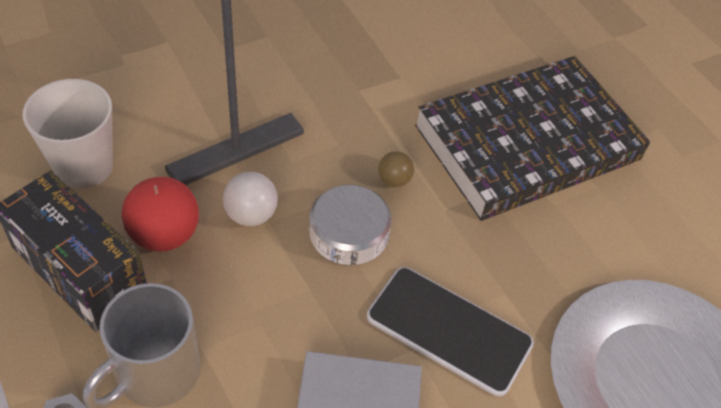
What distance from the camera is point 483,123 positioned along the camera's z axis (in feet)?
3.232

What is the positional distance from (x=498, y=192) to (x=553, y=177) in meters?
0.068

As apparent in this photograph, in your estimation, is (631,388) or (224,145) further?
(224,145)

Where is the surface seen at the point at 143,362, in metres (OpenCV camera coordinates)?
(-0.181, 0.132, 0.719)

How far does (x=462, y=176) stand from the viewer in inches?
37.46

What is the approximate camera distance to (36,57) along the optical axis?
1042 mm

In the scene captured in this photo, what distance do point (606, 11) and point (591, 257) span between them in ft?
1.350

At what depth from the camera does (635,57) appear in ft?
3.670

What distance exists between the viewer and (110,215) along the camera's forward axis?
912 mm

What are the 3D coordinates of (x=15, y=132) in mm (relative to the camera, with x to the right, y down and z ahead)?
(-388, -81, 971)

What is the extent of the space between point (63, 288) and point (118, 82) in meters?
0.310

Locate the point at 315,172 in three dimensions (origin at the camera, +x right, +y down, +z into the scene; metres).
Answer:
(-0.051, -0.036, 0.967)

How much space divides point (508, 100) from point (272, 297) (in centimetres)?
36.8

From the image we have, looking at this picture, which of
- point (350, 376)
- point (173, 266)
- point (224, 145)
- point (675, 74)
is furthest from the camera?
point (675, 74)

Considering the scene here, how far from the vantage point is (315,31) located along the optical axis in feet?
3.622

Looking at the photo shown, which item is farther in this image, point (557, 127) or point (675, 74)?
point (675, 74)

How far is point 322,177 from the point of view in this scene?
3.161ft

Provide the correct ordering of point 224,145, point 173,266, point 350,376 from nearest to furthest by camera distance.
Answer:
point 350,376
point 173,266
point 224,145

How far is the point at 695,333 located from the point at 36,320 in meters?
0.653

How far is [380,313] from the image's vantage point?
2.808 feet

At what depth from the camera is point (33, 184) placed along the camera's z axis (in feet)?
2.757

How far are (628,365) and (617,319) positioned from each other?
1.98 inches
